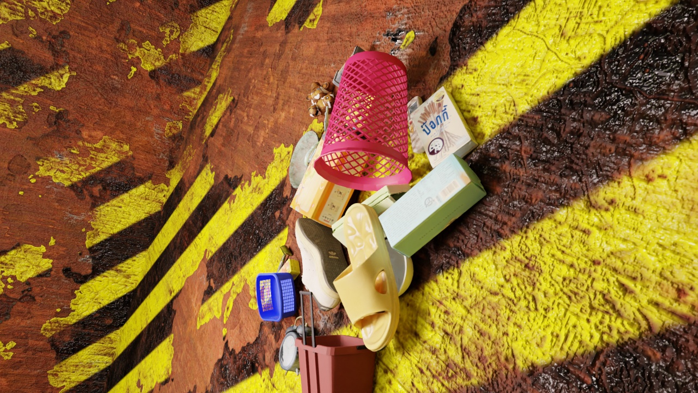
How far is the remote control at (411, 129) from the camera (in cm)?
96.7
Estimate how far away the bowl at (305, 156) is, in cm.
131.1
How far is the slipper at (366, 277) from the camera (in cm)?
87.1
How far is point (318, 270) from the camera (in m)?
1.055
